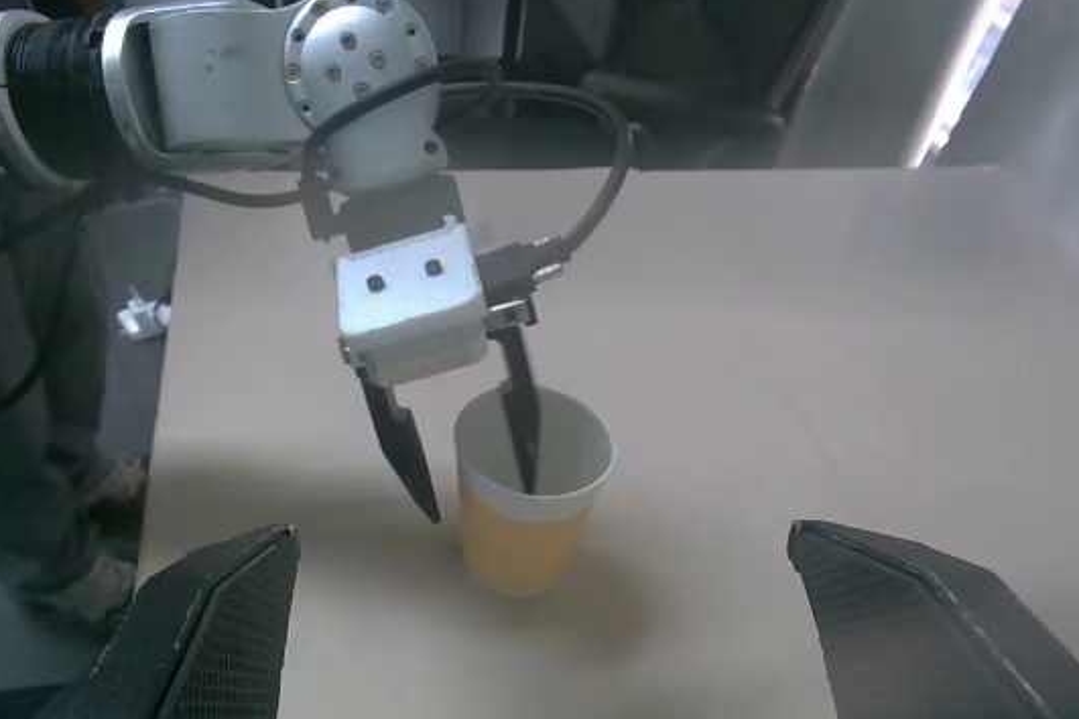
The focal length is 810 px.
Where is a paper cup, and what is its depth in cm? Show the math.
Location: (523, 537)
Edges: (460, 494), (600, 488)
Size in the image = sqrt((600 - 460)^2 + (494 - 488)^2) = 140 px
Physical size: about 6.1 cm
Depth = focal length * physical size / size in the image = 810 * 6.1 / 140 = 35.3 cm
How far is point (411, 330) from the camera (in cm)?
25.9
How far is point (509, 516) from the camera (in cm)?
34.0
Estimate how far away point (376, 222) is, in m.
0.289
